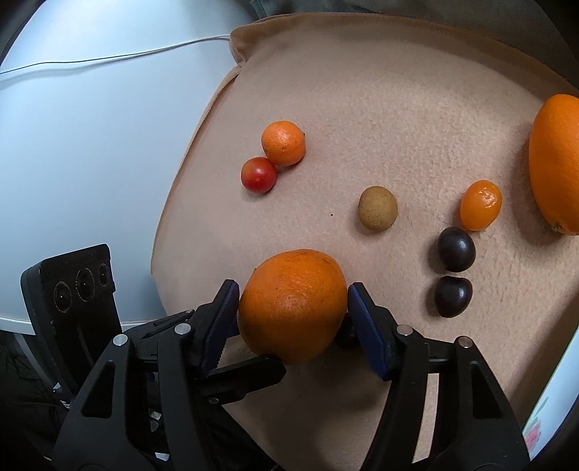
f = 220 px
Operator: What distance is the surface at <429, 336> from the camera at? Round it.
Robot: 10 centimetres
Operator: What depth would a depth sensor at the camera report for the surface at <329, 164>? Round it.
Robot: 16 centimetres
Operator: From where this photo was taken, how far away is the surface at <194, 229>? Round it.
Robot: 25 centimetres
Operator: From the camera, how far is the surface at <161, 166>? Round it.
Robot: 27 centimetres
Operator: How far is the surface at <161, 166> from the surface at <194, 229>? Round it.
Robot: 11 centimetres
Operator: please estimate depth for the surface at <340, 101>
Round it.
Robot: 15 centimetres
